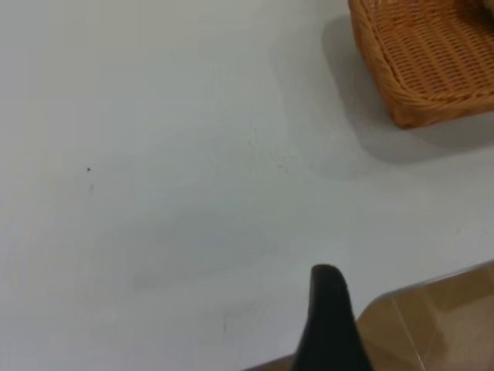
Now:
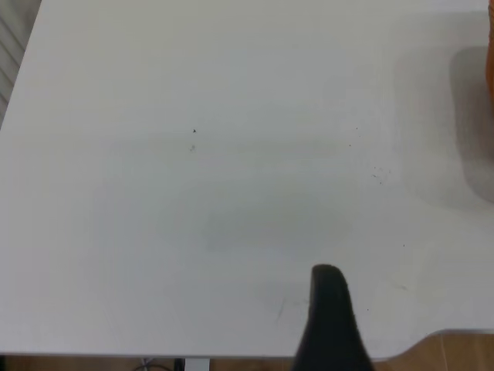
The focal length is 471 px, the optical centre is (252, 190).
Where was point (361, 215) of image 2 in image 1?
[278, 208]
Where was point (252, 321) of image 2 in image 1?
[199, 348]
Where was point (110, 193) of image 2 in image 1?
[13, 260]
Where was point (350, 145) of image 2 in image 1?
[249, 143]
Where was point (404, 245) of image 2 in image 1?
[324, 226]
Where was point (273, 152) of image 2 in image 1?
[176, 169]
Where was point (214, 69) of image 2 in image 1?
[90, 98]
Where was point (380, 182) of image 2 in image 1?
[287, 171]
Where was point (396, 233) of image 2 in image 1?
[314, 217]
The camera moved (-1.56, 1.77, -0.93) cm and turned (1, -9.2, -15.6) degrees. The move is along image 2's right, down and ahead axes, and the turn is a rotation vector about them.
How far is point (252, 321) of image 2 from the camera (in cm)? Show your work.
Same point in image 1: (199, 348)
Lens distortion: small
With the camera's turn undone = (199, 348) rotated by (-1, 9.2, 15.6) degrees = (232, 345)
Disparity in y = 345 − 321 = 24 px
Pixels from centre = 345 − 190 = 155 px
Depth = (focal length × move down − pixels from centre × move ahead) ÷ disparity = (471 × 1.77 − 155 × (-0.93)) ÷ 24 = (833.67 − (-144.15)) ÷ 24 = 977.82 ÷ 24 = 40.7 cm
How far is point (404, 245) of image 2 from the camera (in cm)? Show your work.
Same point in image 1: (324, 226)
Lens distortion: small
With the camera's turn undone = (324, 226) rotated by (-1, 9.2, 15.6) degrees = (389, 265)
Disparity in y = 265 − 245 = 20 px
Pixels from centre = 265 − 190 = 75 px
Depth = (focal length × move down − pixels from centre × move ahead) ÷ disparity = (471 × 1.77 − 75 × (-0.93)) ÷ 20 = (833.67 − (-69.75)) ÷ 20 = 903.42 ÷ 20 = 45.2 cm
